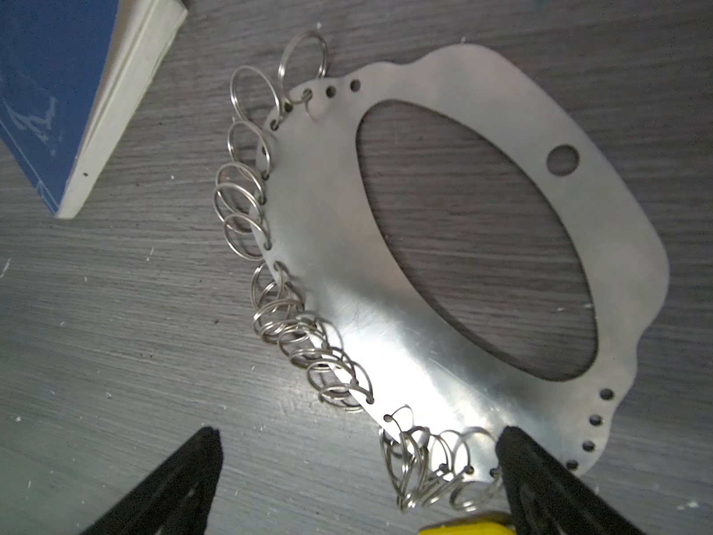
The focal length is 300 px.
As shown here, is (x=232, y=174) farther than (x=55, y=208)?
No

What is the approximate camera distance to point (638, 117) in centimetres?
8.9

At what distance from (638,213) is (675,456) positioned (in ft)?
0.254

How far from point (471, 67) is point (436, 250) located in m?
0.059

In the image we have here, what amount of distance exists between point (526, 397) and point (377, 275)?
0.071 m

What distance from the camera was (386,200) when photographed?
0.117m

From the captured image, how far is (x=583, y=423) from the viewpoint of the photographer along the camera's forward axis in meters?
0.106

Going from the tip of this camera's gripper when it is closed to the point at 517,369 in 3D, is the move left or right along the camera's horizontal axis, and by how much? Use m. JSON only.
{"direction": "right", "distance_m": 0.059}

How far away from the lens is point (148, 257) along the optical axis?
16.3cm

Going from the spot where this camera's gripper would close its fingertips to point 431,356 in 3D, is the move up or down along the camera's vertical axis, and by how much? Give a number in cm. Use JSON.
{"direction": "up", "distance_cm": 1.8}

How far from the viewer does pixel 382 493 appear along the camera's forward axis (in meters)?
0.138

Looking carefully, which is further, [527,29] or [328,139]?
[328,139]

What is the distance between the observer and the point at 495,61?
0.321 ft

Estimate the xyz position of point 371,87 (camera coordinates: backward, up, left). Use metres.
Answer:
(-0.112, 0.063, -0.005)

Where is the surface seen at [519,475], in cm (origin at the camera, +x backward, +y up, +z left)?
(-7.2, -4.8, -4.0)

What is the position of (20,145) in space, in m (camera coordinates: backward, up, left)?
(-0.166, 0.062, 0.182)

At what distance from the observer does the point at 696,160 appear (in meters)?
0.086

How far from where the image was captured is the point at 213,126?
13.7 cm

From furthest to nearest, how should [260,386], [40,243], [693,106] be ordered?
[40,243], [260,386], [693,106]

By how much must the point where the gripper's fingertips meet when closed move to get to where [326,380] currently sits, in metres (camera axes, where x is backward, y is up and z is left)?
(-0.044, 0.003, 0.014)

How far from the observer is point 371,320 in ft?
0.414

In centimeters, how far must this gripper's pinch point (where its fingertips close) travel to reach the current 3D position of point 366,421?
4.3

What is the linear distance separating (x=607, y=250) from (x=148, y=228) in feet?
0.661

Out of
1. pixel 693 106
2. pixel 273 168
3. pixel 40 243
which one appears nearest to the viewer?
pixel 693 106

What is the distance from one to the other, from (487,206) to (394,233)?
0.114 ft

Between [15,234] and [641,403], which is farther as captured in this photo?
[15,234]

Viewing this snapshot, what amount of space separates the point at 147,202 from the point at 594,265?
7.81 inches
